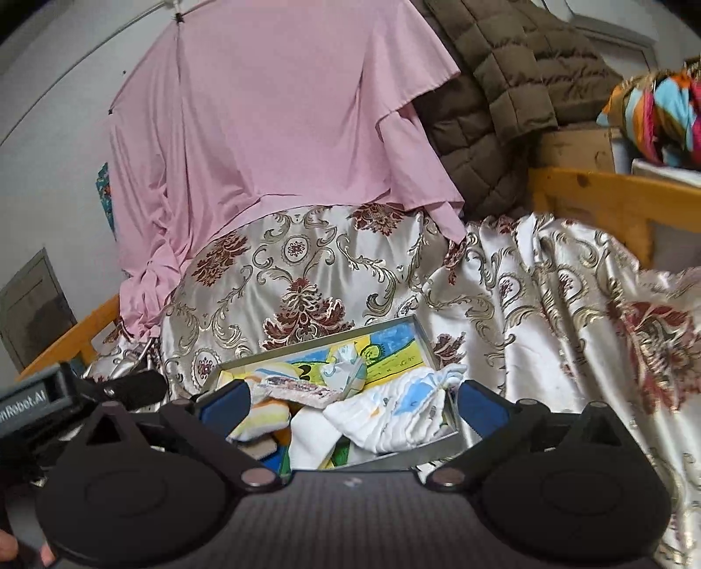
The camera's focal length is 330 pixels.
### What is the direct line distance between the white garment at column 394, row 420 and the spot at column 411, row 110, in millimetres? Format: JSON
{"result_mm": 645}

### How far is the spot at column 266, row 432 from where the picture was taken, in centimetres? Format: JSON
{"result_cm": 33.1}

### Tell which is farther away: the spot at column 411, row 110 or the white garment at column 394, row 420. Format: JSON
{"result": "spot at column 411, row 110"}

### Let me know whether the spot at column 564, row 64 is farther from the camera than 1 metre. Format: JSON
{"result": false}

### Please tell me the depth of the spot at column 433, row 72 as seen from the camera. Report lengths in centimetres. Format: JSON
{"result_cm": 55.1}

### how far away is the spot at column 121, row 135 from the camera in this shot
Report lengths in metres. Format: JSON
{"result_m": 0.818}

